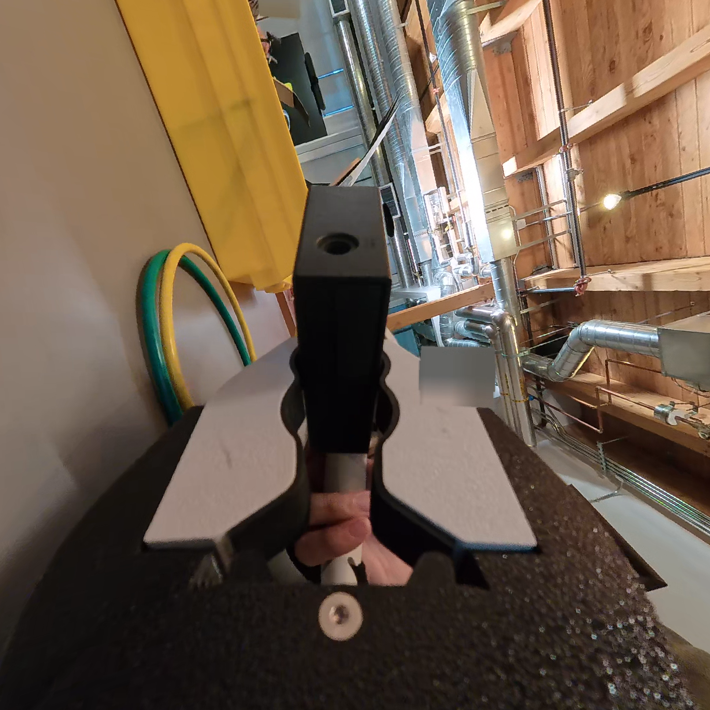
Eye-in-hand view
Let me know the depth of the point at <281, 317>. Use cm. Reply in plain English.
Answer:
The point at <281, 317> lies at roughly 67.3 cm from the camera.
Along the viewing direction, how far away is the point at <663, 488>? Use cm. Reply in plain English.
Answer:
From the lens, the point at <663, 488> is about 302.7 cm away.
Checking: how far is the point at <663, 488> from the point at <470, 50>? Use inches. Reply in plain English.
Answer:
The real-world distance between the point at <663, 488> and the point at <470, 50> is approximately 162.6 in.
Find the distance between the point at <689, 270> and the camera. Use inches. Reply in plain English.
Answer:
Along the camera's viewing axis, the point at <689, 270> is 94.8 in out.
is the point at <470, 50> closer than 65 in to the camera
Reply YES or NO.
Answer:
NO
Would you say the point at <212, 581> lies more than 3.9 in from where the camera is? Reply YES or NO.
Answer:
NO
